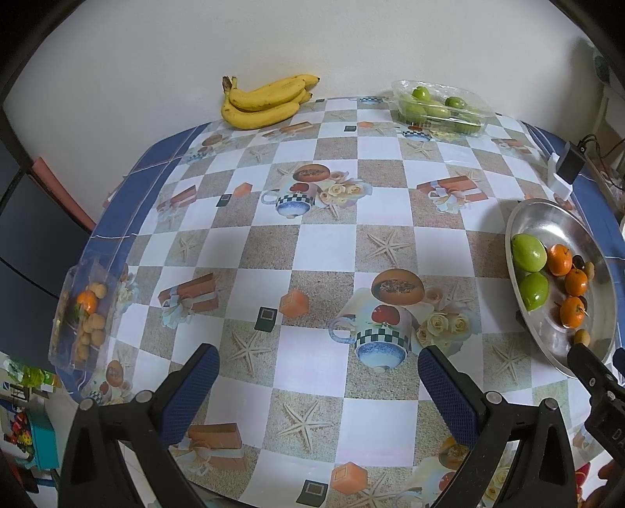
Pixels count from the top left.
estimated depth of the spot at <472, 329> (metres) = 0.190
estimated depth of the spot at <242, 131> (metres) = 0.421
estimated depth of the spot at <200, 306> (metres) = 0.251
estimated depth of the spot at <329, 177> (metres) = 0.306
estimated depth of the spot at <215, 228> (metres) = 0.302
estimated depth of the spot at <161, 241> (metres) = 0.316
